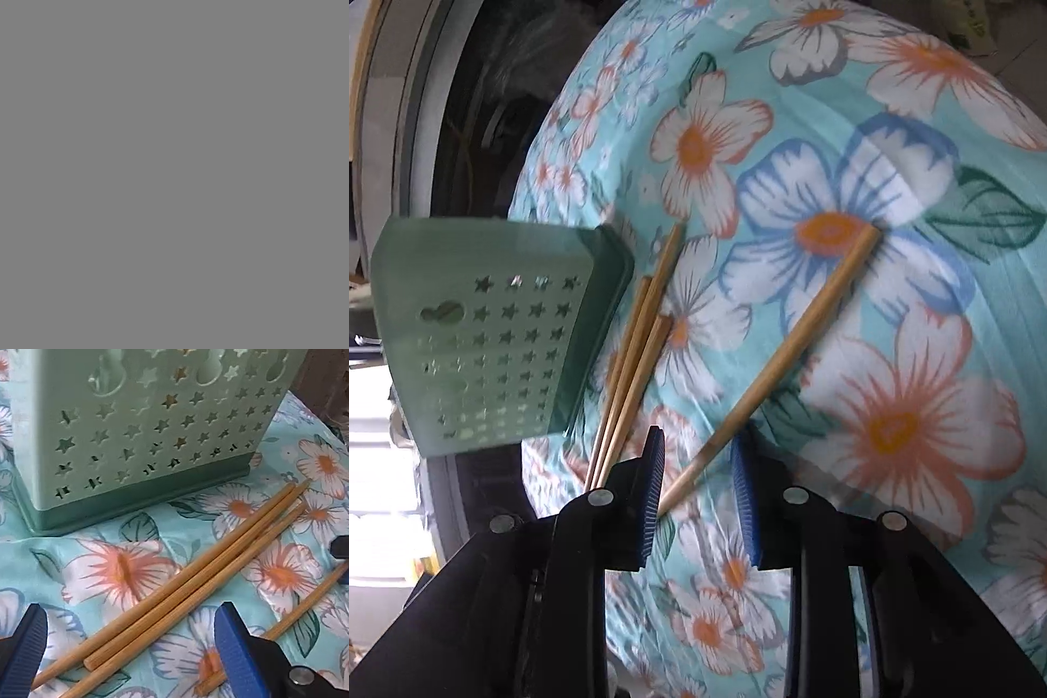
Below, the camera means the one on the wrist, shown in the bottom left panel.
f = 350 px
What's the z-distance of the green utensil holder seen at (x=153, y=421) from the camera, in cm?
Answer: 17.7 centimetres
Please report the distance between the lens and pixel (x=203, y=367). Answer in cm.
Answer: 16.5 centimetres
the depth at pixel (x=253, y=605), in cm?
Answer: 19.2 centimetres
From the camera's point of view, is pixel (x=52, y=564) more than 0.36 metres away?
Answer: no
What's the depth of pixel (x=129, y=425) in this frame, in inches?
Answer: 6.7 inches
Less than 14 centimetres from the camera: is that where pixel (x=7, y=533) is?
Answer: no
